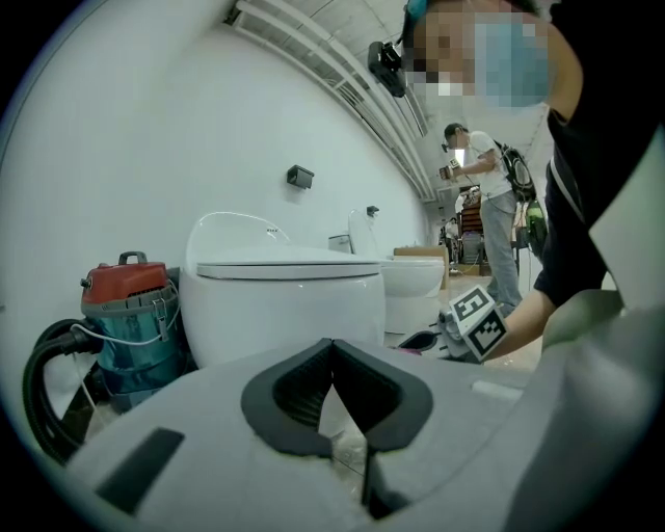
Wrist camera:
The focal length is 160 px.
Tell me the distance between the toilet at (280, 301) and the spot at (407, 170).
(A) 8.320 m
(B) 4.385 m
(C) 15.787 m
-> (B)
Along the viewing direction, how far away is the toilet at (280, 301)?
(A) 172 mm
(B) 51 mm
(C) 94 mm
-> (A)
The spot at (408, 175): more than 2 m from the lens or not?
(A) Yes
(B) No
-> (A)
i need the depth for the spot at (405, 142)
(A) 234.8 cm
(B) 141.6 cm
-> (A)
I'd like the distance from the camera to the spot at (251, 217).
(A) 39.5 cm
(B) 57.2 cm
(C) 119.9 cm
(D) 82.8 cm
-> (B)
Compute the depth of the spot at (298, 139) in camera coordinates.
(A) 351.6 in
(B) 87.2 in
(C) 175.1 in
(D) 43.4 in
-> (D)
